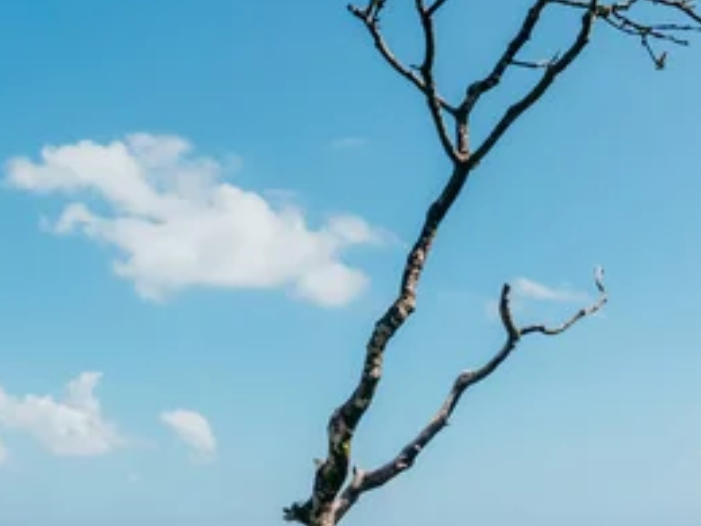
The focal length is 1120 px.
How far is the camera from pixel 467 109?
10.1 m

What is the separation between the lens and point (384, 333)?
9.53 m

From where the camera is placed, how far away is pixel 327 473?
9.44 m

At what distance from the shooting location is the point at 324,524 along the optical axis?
9.40 metres

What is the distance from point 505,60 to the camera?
33.2ft

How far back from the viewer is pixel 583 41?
10074 mm
